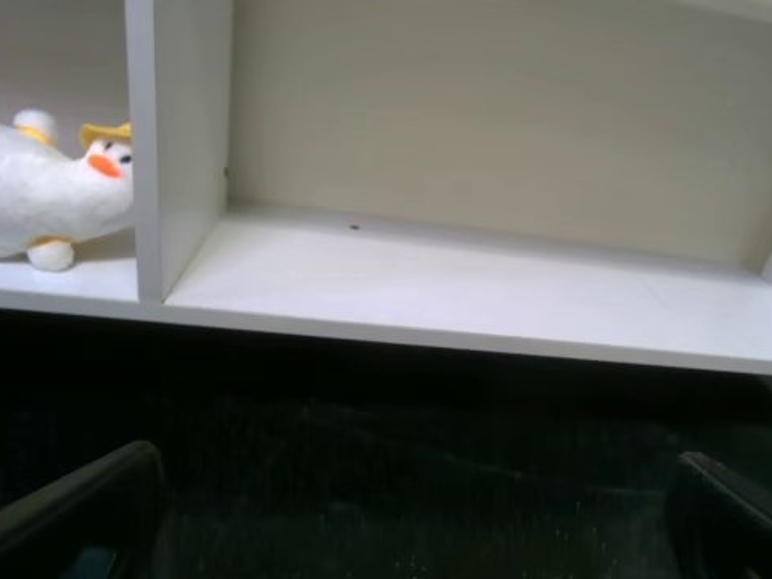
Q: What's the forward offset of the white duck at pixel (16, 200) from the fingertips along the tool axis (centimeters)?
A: 20.5 cm
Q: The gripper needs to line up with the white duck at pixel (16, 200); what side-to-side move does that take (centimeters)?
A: left 22.7 cm
